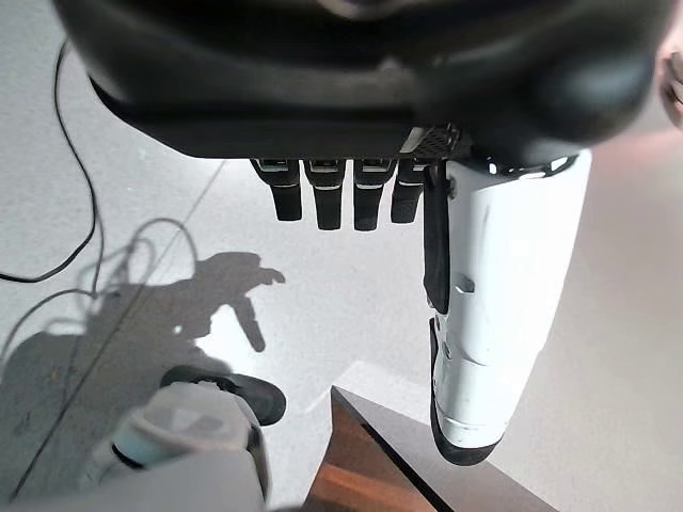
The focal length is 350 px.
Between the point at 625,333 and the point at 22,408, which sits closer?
the point at 22,408

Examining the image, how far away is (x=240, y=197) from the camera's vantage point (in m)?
0.60

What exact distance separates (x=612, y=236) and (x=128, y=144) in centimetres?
121.3

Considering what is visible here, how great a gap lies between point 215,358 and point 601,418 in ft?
2.89

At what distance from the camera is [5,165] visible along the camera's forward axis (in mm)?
488

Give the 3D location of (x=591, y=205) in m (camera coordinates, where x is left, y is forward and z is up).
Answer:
(-0.692, 1.011, 0.138)

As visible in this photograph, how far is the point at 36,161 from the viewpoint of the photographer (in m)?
0.50

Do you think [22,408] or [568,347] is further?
[568,347]

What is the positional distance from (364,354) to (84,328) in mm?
427

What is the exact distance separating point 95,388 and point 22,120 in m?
0.41

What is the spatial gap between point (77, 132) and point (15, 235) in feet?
0.57

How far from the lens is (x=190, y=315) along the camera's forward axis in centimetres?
52.8

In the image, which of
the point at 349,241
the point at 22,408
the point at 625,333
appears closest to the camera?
the point at 22,408

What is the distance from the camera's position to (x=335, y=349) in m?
0.61

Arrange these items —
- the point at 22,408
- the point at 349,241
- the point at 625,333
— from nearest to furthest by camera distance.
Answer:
the point at 22,408 → the point at 349,241 → the point at 625,333

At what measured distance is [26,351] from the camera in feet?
1.47

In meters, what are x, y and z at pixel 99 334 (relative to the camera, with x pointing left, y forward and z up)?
(0.353, 0.481, -0.114)

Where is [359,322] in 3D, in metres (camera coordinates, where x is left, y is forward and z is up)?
(-0.011, 0.641, -0.130)

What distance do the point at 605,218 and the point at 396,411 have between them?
0.86 metres

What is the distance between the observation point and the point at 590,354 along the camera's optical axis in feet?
2.83

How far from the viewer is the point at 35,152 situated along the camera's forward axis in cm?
50.5

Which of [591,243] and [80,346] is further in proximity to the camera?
[591,243]

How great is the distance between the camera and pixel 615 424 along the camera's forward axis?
32.97 inches
